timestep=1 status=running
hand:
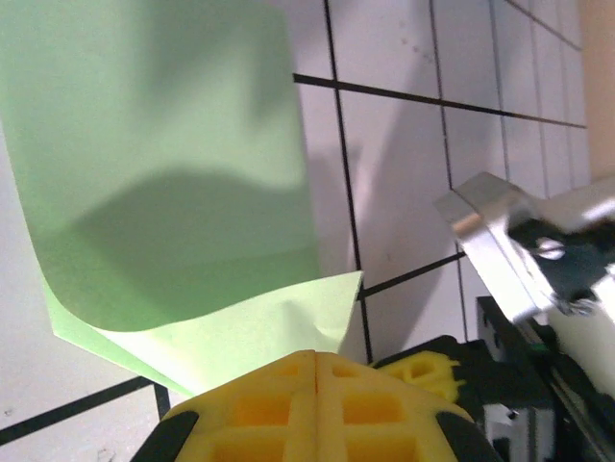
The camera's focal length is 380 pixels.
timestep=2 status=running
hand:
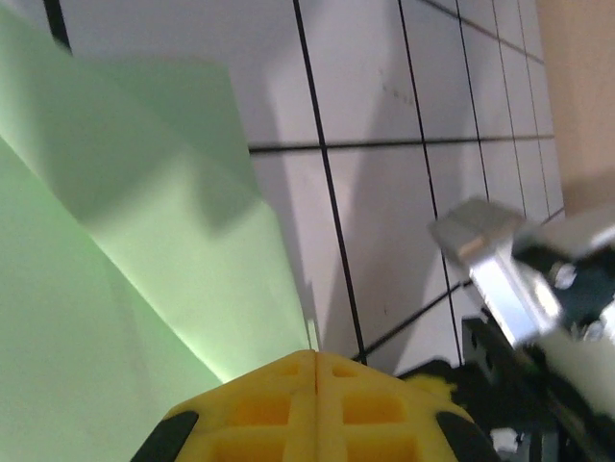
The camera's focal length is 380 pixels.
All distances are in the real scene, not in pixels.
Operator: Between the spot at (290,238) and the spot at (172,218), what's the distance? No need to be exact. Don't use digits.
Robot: five centimetres
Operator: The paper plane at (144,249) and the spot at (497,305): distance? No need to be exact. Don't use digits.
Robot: eleven centimetres
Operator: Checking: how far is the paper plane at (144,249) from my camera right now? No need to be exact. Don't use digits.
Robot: eleven centimetres
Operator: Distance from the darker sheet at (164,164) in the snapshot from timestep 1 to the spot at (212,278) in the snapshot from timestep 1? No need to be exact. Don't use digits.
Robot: four centimetres
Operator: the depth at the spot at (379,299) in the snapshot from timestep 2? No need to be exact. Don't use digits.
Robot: twenty centimetres
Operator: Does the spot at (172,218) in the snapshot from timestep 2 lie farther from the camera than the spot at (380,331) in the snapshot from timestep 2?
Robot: nope
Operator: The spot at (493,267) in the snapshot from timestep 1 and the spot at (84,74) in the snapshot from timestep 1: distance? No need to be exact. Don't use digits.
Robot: thirteen centimetres
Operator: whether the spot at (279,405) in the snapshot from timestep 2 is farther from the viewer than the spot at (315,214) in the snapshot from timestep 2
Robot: nope
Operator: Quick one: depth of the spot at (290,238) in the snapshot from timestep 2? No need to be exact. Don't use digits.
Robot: sixteen centimetres
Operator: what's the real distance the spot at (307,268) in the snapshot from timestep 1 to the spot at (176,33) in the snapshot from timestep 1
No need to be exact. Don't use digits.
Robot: ten centimetres
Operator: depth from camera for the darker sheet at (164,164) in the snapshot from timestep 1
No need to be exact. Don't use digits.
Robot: twelve centimetres
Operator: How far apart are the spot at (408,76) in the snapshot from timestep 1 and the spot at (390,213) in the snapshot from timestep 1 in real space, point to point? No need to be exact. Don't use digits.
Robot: eight centimetres
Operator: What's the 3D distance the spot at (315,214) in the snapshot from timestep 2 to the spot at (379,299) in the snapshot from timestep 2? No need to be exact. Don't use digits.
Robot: six centimetres
